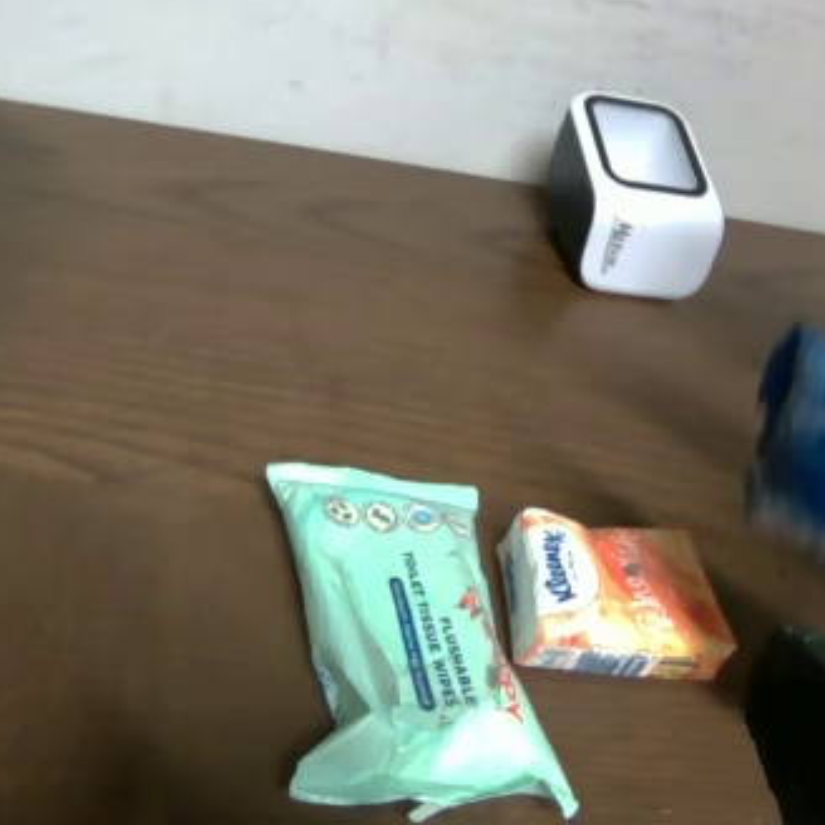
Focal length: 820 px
Can you confirm the wipes packet at x=436, y=740 lies to the right of the end effector? Answer yes or no.
yes
in my own camera frame should I move up or down so I'm pointing straight at the wipes packet at x=436, y=740
down
tcp to the wipes packet at x=436, y=740 along the approach axis, how far
9.0 cm
